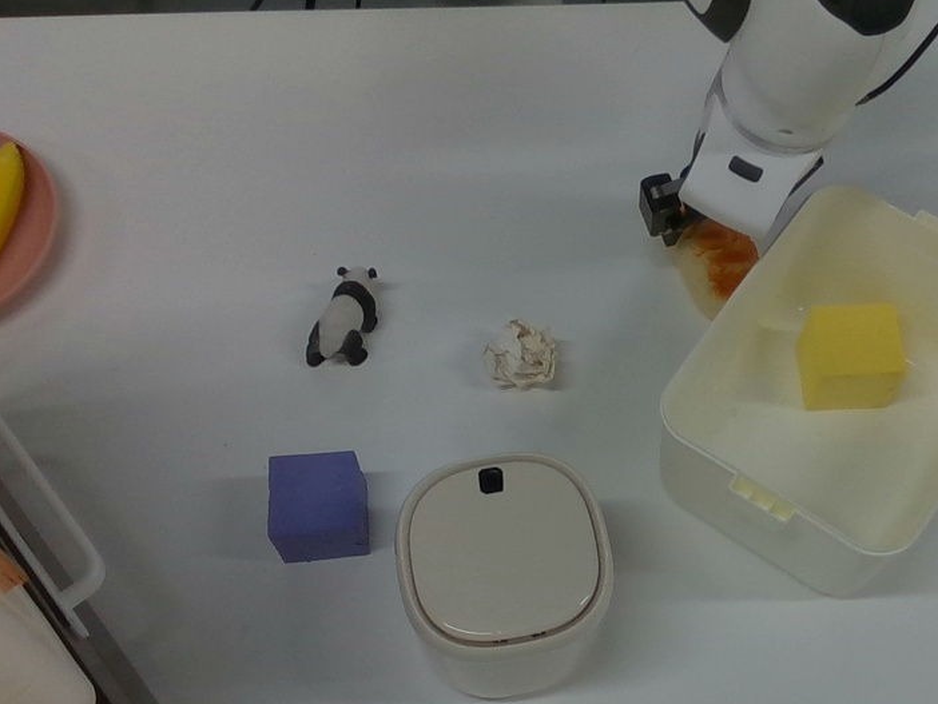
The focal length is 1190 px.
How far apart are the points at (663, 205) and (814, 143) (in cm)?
14.4
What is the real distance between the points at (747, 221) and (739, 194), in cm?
1.8
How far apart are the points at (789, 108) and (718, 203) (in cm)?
7.8
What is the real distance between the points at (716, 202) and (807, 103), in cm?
9.0
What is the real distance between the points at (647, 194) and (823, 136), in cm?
16.5
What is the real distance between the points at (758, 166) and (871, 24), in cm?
13.6
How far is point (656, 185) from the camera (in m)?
0.867
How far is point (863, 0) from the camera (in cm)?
63.3
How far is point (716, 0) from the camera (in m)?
0.696
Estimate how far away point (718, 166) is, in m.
0.759
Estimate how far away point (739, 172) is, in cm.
75.9
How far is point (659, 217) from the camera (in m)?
0.888
